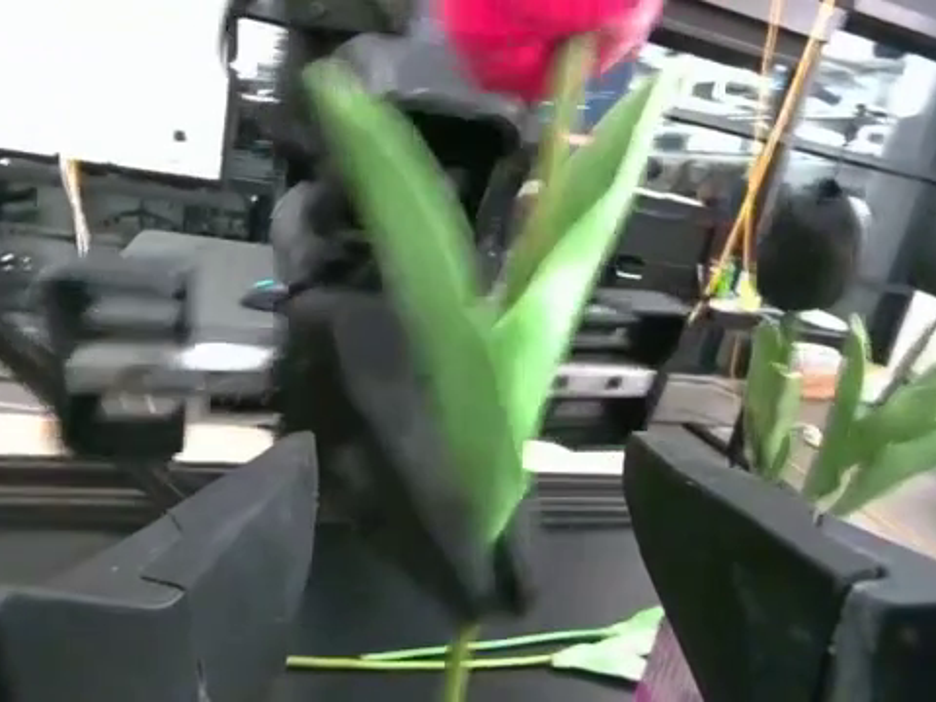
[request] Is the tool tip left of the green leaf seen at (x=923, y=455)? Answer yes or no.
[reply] yes
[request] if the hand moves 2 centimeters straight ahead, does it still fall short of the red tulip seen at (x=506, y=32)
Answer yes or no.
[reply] yes
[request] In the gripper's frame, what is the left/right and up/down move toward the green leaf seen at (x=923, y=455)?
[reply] 19.0 centimeters right, 7.3 centimeters down
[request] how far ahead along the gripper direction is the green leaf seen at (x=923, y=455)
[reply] around 12.7 centimeters
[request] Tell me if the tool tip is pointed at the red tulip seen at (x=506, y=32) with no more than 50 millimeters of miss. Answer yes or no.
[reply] no
